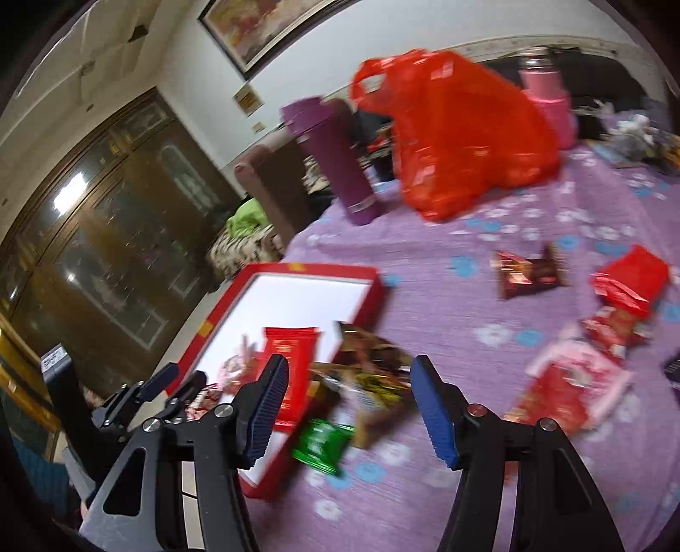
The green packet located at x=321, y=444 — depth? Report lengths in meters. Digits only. 0.185
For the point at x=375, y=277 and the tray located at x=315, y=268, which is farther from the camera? tray located at x=315, y=268
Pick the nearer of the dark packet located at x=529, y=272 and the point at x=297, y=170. dark packet located at x=529, y=272
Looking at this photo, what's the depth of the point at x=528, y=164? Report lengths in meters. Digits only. 0.248
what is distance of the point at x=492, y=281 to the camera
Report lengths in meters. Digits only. 0.224
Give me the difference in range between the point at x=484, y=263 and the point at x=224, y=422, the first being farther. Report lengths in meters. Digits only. 0.172
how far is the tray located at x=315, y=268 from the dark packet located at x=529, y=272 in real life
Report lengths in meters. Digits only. 0.251
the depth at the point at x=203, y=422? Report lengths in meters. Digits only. 0.067
